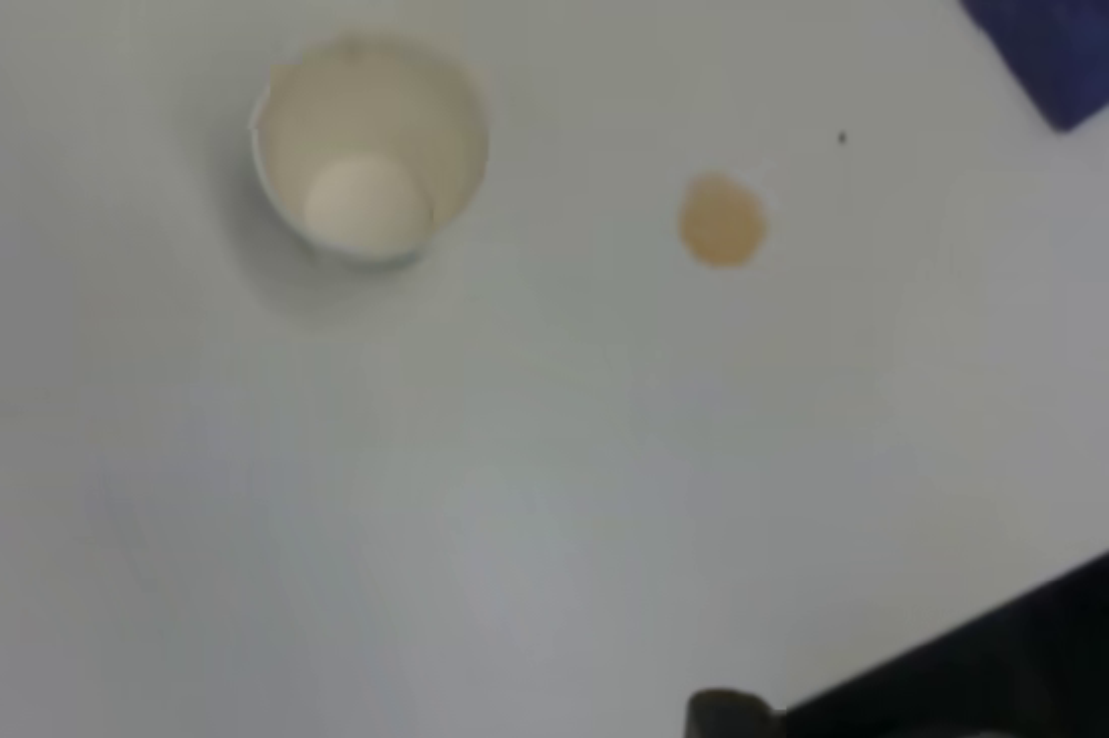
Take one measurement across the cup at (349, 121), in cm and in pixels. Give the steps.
True size ≈ 9.9 cm
Endpoints: (290, 62), (448, 221)
Size in the image = √((448 − 290)² + (221 − 62)²) = 224 px
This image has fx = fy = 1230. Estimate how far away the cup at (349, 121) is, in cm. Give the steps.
Depth = focal length × true size ÷ size in the image = 1230 × 9.9 ÷ 224 = 54.4 cm
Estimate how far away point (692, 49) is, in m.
0.606
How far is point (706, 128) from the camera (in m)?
0.604
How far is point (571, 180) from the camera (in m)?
0.593
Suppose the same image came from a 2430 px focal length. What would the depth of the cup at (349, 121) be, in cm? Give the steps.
Depth = focal length × true size ÷ size in the image = 2430 × 9.9 ÷ 224 = 107.4 cm
